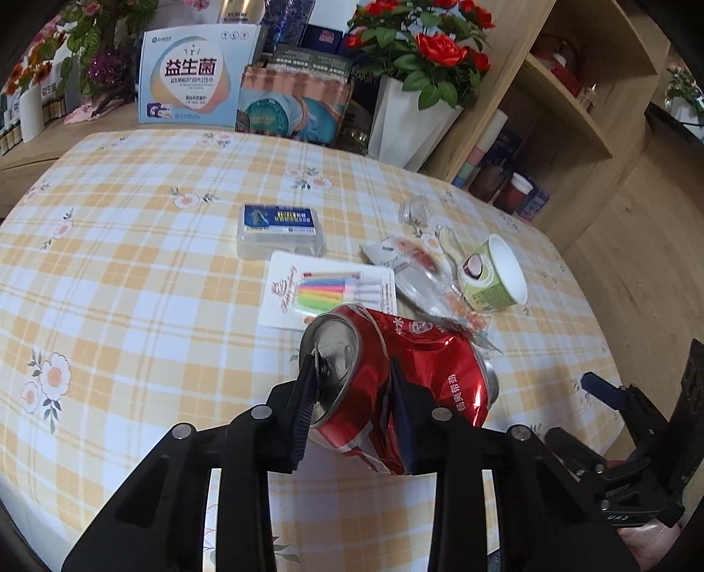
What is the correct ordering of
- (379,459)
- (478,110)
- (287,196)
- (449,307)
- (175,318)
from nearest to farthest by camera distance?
1. (379,459)
2. (175,318)
3. (449,307)
4. (287,196)
5. (478,110)

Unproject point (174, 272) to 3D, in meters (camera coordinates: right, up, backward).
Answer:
(-0.151, 0.017, -0.197)

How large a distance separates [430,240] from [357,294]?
0.17 meters

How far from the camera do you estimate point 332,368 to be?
11.2 cm

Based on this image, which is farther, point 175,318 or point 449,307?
point 449,307

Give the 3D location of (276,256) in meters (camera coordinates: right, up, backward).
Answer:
(-0.067, 0.033, -0.239)

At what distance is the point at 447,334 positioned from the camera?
0.451 feet

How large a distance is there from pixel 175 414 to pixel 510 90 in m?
1.04

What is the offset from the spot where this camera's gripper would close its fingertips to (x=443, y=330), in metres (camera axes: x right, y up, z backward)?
(0.050, 0.014, -0.009)

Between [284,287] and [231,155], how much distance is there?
251 mm

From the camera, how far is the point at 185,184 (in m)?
0.27

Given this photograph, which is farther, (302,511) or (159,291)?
(159,291)

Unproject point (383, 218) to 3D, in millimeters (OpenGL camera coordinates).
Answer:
(43, 97, -343)

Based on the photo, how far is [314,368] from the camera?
10.6 centimetres

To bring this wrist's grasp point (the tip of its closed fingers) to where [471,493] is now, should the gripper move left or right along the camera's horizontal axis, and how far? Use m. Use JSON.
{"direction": "right", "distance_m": 0.028}

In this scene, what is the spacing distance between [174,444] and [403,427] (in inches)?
2.81

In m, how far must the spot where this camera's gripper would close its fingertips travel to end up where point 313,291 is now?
0.10

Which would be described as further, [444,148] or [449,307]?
[444,148]

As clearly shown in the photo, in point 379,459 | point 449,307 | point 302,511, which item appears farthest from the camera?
point 449,307

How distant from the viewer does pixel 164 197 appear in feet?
0.80

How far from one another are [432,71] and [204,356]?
0.50 m

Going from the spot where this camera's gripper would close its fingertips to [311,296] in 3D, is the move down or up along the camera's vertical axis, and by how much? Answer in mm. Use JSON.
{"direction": "up", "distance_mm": 32}

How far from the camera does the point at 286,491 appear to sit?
0.434 feet

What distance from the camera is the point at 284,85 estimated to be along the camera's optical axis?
1.139ft

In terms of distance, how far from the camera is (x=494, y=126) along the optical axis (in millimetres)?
431

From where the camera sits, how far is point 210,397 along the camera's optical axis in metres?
0.15

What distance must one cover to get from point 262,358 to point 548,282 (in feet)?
1.73
